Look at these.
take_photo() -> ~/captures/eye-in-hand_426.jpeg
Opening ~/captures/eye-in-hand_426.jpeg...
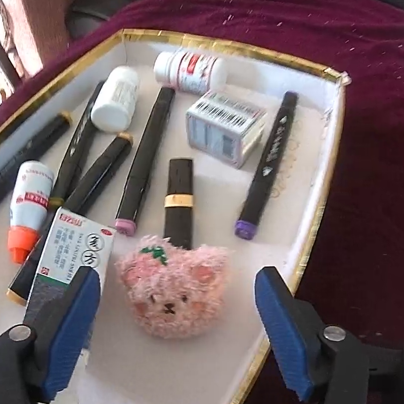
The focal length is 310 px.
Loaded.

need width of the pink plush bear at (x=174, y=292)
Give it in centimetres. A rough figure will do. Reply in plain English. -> Best guess: 5cm.
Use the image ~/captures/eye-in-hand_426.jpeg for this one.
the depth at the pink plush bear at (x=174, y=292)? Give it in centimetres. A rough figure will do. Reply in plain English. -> Somewhere near 14cm.
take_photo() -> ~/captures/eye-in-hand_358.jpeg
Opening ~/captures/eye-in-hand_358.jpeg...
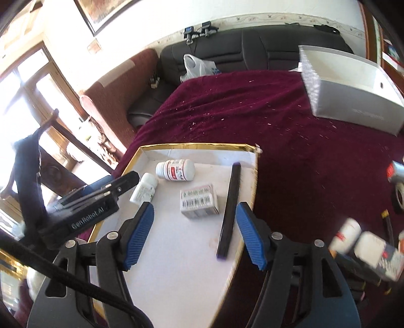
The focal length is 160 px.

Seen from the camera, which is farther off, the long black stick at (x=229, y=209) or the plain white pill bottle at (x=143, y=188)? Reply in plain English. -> The plain white pill bottle is deeper.
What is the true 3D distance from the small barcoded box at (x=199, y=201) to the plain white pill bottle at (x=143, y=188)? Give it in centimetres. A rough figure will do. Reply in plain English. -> approx 10cm
